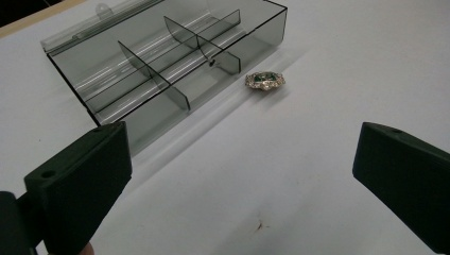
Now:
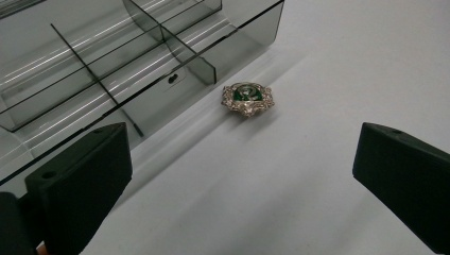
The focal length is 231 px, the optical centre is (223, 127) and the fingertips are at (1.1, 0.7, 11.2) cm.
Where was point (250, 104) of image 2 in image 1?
[267, 83]
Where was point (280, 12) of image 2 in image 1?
[285, 18]
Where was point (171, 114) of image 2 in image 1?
[208, 95]
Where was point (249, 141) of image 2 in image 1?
[269, 110]
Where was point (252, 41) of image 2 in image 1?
[264, 43]
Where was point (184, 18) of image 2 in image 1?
[210, 31]
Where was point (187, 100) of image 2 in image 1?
[218, 87]
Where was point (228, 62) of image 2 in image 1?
[248, 59]
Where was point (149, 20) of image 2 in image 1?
[187, 34]
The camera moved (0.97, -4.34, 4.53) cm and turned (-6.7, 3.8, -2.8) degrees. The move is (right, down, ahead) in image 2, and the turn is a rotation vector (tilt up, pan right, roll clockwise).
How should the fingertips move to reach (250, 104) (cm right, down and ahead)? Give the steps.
In image 1: (267, 83)
Lens distortion: small
Without the rotation = (267, 83) rotated by (6.7, -3.8, 2.8) degrees = (255, 57)
Disparity in y = 57 − 104 = -47 px
Pixels from centre = 57 − 127 = -70 px
Depth = (focal length × move down − pixels from centre × move ahead) ÷ disparity = (231 × (-4.34) − (-70) × 4.53) ÷ (-47) = (-1002.54 − (-317.1)) ÷ (-47) = -685.44 ÷ (-47) = 14.6 cm
Right of the camera = (x − centre x) × depth ÷ focal length = (250 − 223) × 14.6 ÷ 231 = 1.7 cm
Down from the camera = (y − centre y) × depth ÷ focal length = (104 − 127) × 14.6 ÷ 231 = -1.5 cm
From the fingertips = (right, down, depth) − fingertips = (1.7, -1.5, 14.6) − (1.1, 0.7, 11.2) = (0.6, -2.2, 3.4) cm
Is that point where the fingertips would close? no
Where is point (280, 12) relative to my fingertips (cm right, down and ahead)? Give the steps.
In image 1: (285, 18)
Lens distortion: small
Without the rotation = (285, 18) rotated by (6.7, -3.8, 2.8) degrees = (278, -12)
Disparity in y = -12 − 12 = -24 px
Pixels from centre = -12 − 127 = -139 px
Depth = (focal length × move down − pixels from centre × move ahead) ÷ disparity = (231 × (-4.34) − (-139) × 4.53) ÷ (-24) = (-1002.54 − (-629.67)) ÷ (-24) = -372.87 ÷ (-24) = 15.5 cm
Right of the camera = (x − centre x) × depth ÷ focal length = (280 − 223) × 15.5 ÷ 231 = 3.8 cm
Down from the camera = (y − centre y) × depth ÷ focal length = (12 − 127) × 15.5 ÷ 231 = -7.7 cm
From the fingertips = (right, down, depth) − fingertips = (3.8, -7.7, 15.5) − (1.1, 0.7, 11.2) = (2.7, -8.4, 4.3) cm
Is that point where the fingertips would close? no
